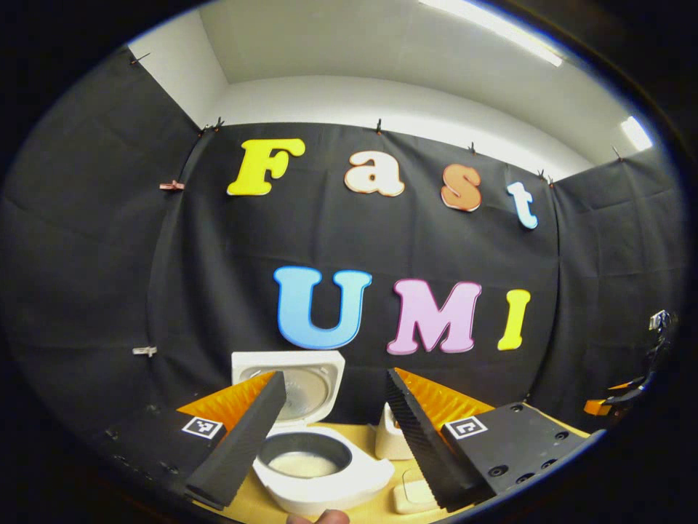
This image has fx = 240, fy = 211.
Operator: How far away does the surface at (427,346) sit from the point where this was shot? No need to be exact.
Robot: Its depth is about 75 centimetres.
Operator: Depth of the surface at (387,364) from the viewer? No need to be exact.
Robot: That's 74 centimetres.
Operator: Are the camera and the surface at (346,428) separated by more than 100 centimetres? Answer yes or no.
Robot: no
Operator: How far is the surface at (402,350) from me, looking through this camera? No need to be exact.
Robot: About 75 centimetres from the camera.
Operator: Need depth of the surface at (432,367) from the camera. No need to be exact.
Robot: 74 centimetres.
